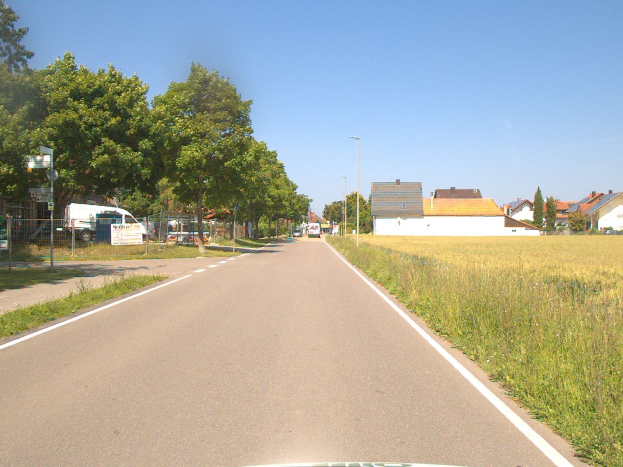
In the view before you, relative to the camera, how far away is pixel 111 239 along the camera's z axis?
36.4 m

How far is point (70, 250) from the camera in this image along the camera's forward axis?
1304 inches

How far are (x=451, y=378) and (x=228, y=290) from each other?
9.64 metres

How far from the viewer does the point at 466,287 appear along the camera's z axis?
906 cm

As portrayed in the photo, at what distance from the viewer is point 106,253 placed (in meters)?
32.7

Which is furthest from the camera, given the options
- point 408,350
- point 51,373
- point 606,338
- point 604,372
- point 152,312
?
point 152,312

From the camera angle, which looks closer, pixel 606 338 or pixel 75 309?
pixel 606 338

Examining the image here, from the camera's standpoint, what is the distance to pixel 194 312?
11.5 metres

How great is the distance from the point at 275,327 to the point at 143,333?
194 cm

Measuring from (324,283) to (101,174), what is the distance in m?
18.8

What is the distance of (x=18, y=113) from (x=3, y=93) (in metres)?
1.74

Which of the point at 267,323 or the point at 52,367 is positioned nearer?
the point at 52,367

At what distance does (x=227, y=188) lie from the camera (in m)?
38.2

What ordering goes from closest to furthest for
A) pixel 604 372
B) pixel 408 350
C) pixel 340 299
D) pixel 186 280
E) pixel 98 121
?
1. pixel 604 372
2. pixel 408 350
3. pixel 340 299
4. pixel 186 280
5. pixel 98 121

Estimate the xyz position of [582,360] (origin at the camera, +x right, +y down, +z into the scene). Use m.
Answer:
(2.55, 1.14, 5.85)

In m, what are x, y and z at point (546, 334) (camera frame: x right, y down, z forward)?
(2.52, 1.04, 6.70)

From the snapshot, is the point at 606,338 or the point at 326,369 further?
the point at 326,369

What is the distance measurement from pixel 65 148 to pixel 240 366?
1151 inches

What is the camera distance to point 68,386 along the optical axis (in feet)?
20.2

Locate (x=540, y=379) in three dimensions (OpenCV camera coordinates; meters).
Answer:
(2.11, 1.28, 5.73)

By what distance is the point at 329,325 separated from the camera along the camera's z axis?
1010 centimetres

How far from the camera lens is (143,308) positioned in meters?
12.0

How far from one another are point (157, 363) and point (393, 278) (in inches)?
428
